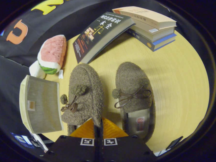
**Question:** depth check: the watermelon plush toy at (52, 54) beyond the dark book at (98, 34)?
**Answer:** Yes

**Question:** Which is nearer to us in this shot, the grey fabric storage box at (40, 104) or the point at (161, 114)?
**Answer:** point at (161, 114)

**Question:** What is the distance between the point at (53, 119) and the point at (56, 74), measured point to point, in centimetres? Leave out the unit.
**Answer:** 27.1

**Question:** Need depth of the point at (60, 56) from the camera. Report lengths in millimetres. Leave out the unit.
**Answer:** 312

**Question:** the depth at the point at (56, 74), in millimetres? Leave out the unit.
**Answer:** 363

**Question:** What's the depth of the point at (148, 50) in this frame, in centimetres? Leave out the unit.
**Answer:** 23.6

